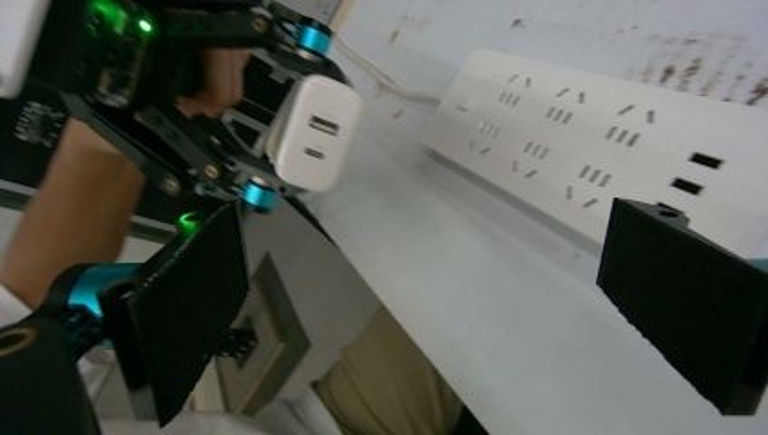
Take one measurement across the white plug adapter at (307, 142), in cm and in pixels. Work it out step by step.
Real size ≈ 4.7 cm
Edges: (291, 184), (333, 80)
Size in the image = √((333 - 291)² + (184 - 80)²) = 112 px
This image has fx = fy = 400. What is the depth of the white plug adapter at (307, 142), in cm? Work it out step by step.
Distance from the camera = focal length × real size / size in the image = 400 × 4.7 / 112 = 16.8 cm
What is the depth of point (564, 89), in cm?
24.5
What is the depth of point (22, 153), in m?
1.30
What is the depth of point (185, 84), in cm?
23.0
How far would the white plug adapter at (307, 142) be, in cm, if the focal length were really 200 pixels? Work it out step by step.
Distance from the camera = focal length × real size / size in the image = 200 × 4.7 / 112 = 8.4 cm
